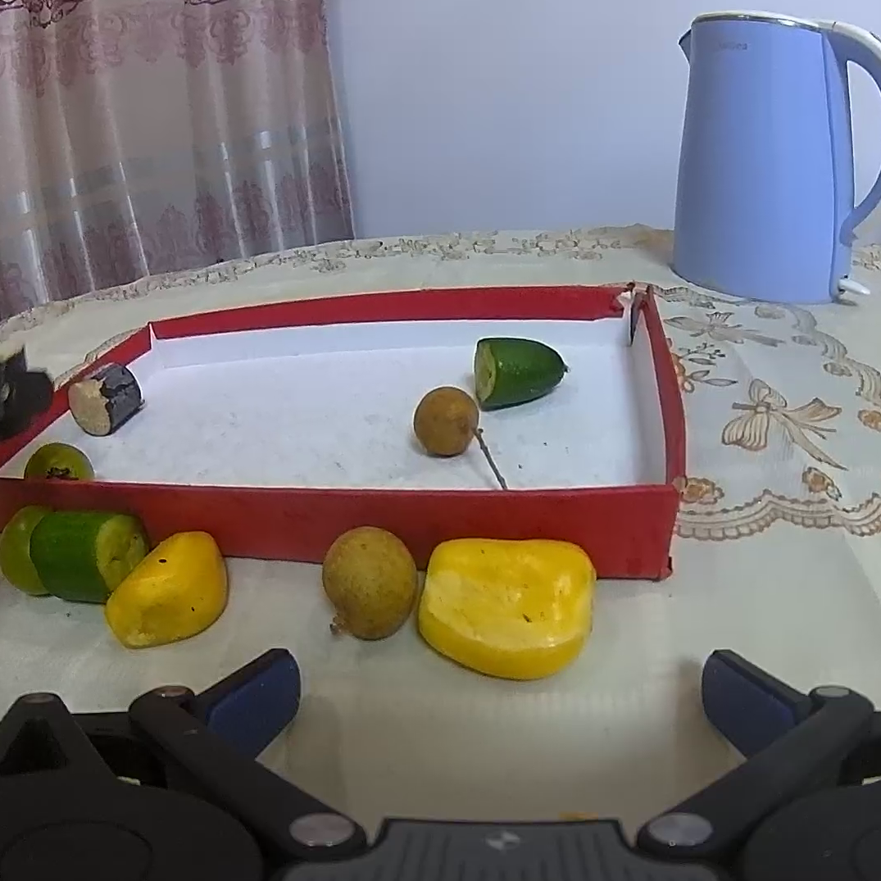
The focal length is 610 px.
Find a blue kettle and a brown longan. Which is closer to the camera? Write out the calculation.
Blue kettle: pixel (766, 159), depth ~ 35.8 cm
Brown longan: pixel (444, 421), depth ~ 23.5 cm
Compare the depths: 23.5 < 35.8
Answer: brown longan
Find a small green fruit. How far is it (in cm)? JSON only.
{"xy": [59, 462], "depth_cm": 20.9}
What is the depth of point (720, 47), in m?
0.33
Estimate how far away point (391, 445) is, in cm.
25.6
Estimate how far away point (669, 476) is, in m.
0.18
